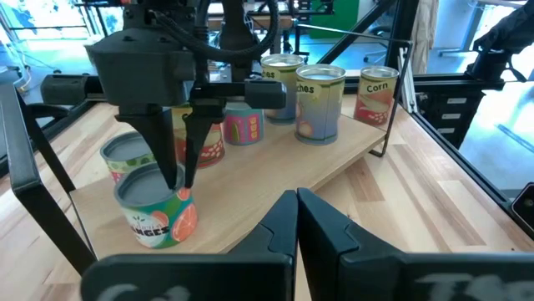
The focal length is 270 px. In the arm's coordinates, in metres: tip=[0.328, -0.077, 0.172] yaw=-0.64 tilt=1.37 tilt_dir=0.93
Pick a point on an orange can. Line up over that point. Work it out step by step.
Orange can: at (154, 207)
Going straight down, the gripper lands: below the image
Error right in the image ≈ -0.108 m
Error up in the image ≈ 0.087 m
Image right, in the arm's axes = (cos(yaw), sin(yaw)) = (cos(-0.64), sin(-0.64)) = (0.802, -0.597)
Image up, in the arm's axes = (-sin(yaw), cos(yaw)) = (0.597, 0.802)
Move = error right × image right + error up × image up = -0.108 × (0.802, -0.597) + 0.087 × (0.597, 0.802) = (-0.035, 0.134) m
Goal = tip + move = (0.328, -0.077) + (-0.035, 0.134) = (0.293, 0.057) m
Distance to move = √((-0.035)² + 0.134²) = 0.138 m
Lined up to begin with (within 0.02 m)? 0.138 ≥ 0.02, so no
